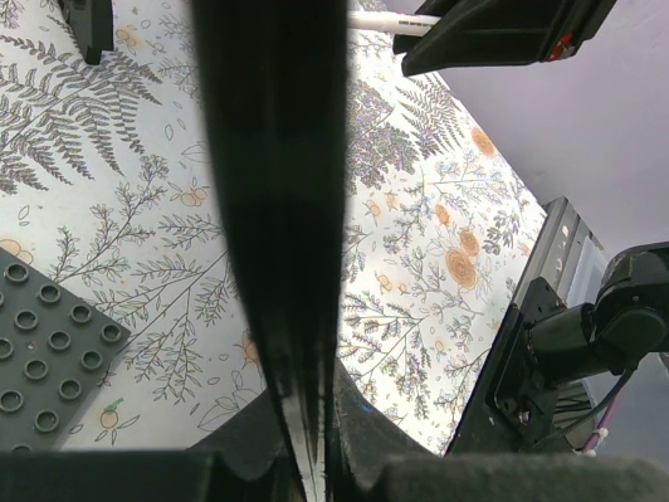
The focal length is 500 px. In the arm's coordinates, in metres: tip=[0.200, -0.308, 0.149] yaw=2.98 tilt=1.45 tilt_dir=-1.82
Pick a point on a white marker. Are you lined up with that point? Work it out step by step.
White marker: pixel (421, 25)
Going straight down, the gripper lands at: (164, 453)
Offset right in the picture ≈ 0.051 m
Offset up in the picture ≈ 0.209 m
Picture right, in the arm's axes = (cos(yaw), sin(yaw)) = (cos(2.98), sin(2.98)) = (-0.987, 0.161)
Picture up, in the arm's axes = (-sin(yaw), cos(yaw)) = (-0.161, -0.987)
Move = offset right × picture right + offset up × picture up = 0.051 × (-0.987, 0.161) + 0.209 × (-0.161, -0.987) = (-0.084, -0.198) m
New position = tip + move = (0.200, -0.308) + (-0.084, -0.198) = (0.116, -0.506) m
Length of the move = √((-0.084)² + (-0.198)²) = 0.215 m
Lined up (within 0.02 m)? 0.215 ≥ 0.02, so no
